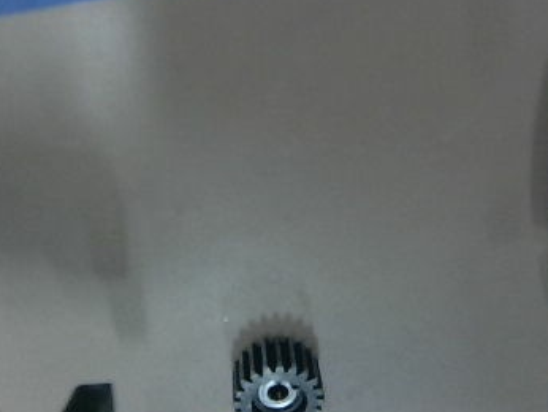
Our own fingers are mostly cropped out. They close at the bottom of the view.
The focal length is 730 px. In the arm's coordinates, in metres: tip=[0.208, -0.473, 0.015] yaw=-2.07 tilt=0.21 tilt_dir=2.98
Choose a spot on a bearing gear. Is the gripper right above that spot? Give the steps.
Bearing gear: pixel (276, 373)
Going straight down, the gripper lands at: (318, 348)
Gap right in the picture ≈ -0.011 m
Gap up in the picture ≈ -0.001 m
Picture right, in the arm's axes = (cos(yaw), sin(yaw)) = (cos(-2.07), sin(-2.07)) = (-0.479, -0.878)
Picture up, in the arm's axes = (-sin(yaw), cos(yaw)) = (0.878, -0.479)
Move = gap right × picture right + gap up × picture up = -0.011 × (-0.479, -0.878) + (-0.001) × (0.878, -0.479) = (0.004, 0.010) m
Target = tip + move = (0.208, -0.473) + (0.004, 0.010) = (0.212, -0.463) m
Distance to move = √(0.004² + 0.010²) = 0.011 m
Lined up (within 0.02 m)? 0.011 < 0.02, so yes
